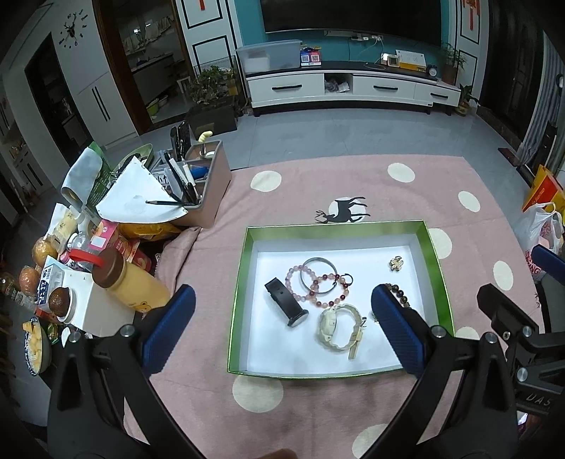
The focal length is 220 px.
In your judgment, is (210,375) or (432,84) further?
(432,84)

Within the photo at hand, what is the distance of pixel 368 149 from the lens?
4.190 feet

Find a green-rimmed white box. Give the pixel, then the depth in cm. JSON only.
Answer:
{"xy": [241, 282], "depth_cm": 27.6}

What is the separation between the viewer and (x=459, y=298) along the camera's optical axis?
0.26 meters

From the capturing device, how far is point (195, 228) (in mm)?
412

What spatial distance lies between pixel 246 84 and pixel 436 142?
62.67 inches

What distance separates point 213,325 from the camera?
11.89 inches

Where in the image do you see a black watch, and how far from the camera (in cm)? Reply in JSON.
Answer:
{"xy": [284, 305], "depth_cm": 26.4}

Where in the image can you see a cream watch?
[339,328]

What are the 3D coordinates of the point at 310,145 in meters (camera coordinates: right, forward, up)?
(0.186, 1.355, 0.515)

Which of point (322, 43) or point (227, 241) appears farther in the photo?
point (322, 43)

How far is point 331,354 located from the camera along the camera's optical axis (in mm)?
255

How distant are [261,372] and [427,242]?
30.4 cm

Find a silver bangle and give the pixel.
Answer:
(318,282)

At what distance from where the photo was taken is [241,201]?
456 mm

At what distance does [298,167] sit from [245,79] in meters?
1.38

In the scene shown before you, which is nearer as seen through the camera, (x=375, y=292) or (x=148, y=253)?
(x=375, y=292)

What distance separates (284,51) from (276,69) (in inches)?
6.80

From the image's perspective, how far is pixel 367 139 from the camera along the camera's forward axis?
4.413ft

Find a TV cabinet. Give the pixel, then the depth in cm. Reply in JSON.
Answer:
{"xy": [339, 88], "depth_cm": 151.8}

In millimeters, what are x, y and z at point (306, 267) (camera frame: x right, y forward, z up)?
(38, 342, -70)

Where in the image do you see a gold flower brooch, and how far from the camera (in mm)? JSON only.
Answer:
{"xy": [395, 262], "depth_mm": 313}

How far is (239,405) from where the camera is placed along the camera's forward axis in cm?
22.1
